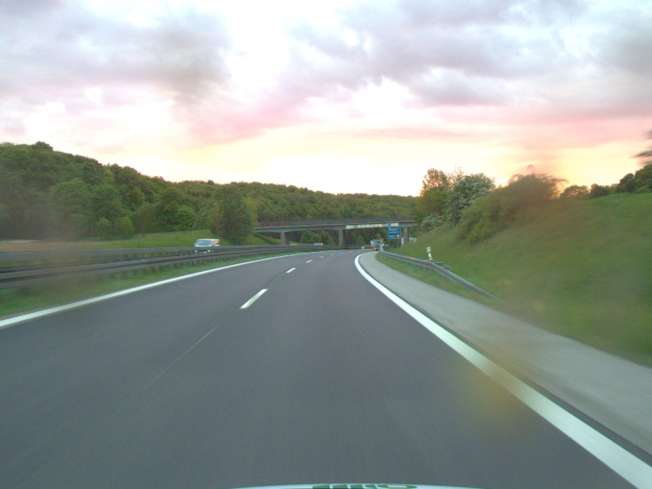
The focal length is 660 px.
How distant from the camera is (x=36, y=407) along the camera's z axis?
600cm

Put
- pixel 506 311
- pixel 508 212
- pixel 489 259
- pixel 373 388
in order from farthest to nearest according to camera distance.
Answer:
pixel 508 212 > pixel 489 259 > pixel 506 311 > pixel 373 388

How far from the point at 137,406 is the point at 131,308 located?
29.1 ft

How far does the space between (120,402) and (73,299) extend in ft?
35.3

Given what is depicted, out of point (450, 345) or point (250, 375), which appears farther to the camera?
point (450, 345)

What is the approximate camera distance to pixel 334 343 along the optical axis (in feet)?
33.0

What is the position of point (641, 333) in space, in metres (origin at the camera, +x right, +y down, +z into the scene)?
(4.61, 1.24, 9.60)

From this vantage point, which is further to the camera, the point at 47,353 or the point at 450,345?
the point at 450,345

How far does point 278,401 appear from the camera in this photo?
6.36 m

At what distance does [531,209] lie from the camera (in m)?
39.7

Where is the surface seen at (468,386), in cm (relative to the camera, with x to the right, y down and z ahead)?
(155, 146, 714)

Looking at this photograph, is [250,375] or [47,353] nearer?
[250,375]

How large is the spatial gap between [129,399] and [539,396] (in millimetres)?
4113

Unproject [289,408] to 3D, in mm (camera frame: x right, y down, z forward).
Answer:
(-339, 1447, 6088)

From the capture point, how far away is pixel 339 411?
19.9 ft

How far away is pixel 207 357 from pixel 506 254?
79.0 ft

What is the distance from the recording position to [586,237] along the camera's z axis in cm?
2501

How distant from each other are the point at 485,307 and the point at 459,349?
6.31 metres

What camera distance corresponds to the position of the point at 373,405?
6.25 meters

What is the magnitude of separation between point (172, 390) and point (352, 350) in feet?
11.2

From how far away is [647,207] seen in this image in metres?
24.3

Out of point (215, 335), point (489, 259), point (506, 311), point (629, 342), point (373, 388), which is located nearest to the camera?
point (373, 388)

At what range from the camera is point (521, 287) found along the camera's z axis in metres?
19.5
